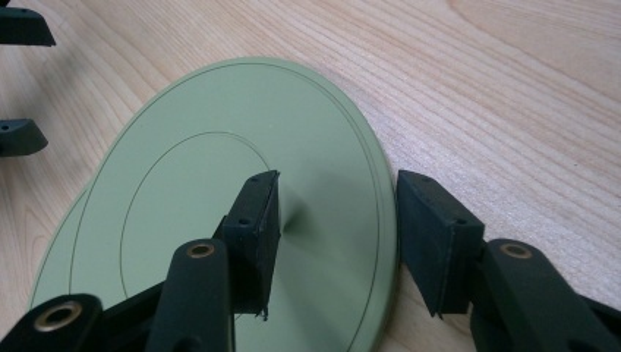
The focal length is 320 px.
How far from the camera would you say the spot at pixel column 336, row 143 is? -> 10.2 centimetres
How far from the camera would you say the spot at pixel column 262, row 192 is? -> 8.4 centimetres
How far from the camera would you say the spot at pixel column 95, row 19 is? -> 25.1 centimetres
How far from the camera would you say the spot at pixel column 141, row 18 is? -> 22.2 centimetres
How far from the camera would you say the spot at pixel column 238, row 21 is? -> 17.7 centimetres
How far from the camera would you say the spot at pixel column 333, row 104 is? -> 10.9 centimetres
